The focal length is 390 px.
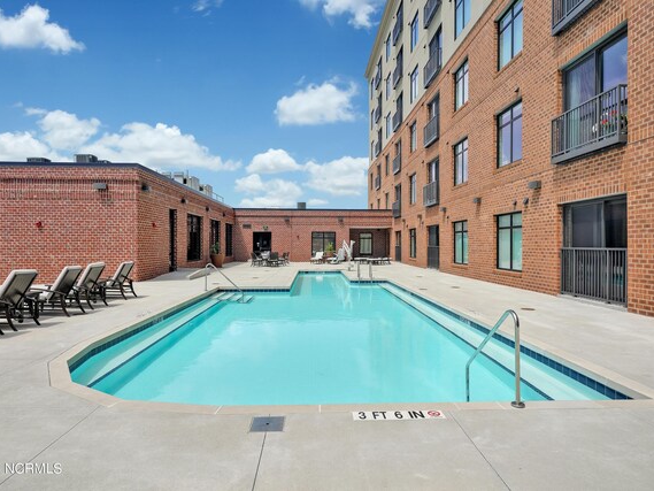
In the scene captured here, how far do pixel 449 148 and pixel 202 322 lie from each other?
1291 centimetres

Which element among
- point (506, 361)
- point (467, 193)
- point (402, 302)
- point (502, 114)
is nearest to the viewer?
point (506, 361)

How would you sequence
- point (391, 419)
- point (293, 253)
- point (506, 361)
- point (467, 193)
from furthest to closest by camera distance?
point (293, 253) → point (467, 193) → point (506, 361) → point (391, 419)

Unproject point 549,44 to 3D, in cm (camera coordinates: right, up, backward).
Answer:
(563, 508, -974)

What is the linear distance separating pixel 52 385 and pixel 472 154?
46.3ft

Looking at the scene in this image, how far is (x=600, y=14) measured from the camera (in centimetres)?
809

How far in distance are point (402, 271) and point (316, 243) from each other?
11.6 metres

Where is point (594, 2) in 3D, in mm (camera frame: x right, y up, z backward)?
(5664, 5130, -8157)

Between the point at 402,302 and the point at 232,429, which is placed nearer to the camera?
the point at 232,429

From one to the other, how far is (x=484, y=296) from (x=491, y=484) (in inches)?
318

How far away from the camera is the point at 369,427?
273 centimetres

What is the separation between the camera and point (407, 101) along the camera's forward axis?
23.5 m

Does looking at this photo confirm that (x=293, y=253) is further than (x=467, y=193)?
Yes

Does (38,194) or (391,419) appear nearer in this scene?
(391,419)

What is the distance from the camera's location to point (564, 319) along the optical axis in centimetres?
662

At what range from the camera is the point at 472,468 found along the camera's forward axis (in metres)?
2.22

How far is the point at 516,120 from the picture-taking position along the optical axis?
11.6 metres

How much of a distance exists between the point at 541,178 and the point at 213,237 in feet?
59.1

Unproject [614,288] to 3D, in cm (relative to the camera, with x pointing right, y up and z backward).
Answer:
(586, -87, -787)

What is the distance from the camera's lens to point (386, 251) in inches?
1211

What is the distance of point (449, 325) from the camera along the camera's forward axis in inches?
290

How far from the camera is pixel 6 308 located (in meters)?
5.96

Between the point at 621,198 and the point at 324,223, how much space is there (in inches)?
839
